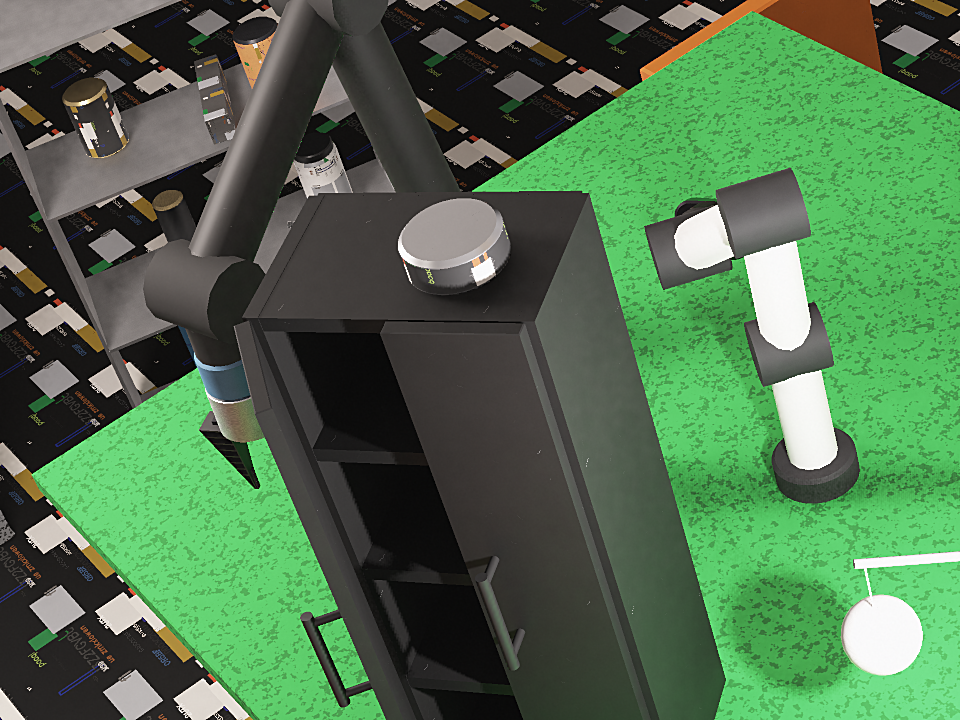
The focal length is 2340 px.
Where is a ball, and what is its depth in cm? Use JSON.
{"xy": [881, 635], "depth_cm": 190.1}
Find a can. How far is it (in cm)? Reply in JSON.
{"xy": [454, 246], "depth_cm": 180.6}
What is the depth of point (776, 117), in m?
2.911
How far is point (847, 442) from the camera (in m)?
2.399
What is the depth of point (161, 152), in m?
3.679
